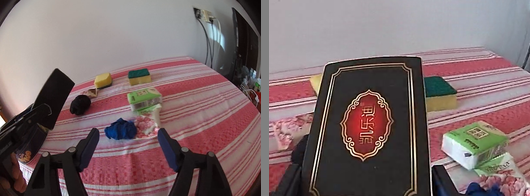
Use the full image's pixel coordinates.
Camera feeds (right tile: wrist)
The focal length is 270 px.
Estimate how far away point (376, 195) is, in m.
0.103
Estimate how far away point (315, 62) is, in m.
0.481
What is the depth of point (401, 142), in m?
0.115
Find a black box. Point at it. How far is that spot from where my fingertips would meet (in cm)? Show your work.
Where the fingertips would meet: at (361, 169), depth ~ 13.1 cm
Black box: at (370, 145), depth ~ 11.8 cm
Ahead = object depth - fingertip depth = 11.8 - 13.1 = -1.3 cm
Right of the fingertips ~ 0.4 cm
Down from the fingertips ~ -1.5 cm
Straight-line distance = sqrt(ahead**2 + right**2 + down**2) = sqrt((-1.3)**2 + 0.4**2 + (-1.5)**2) = 2.0 cm
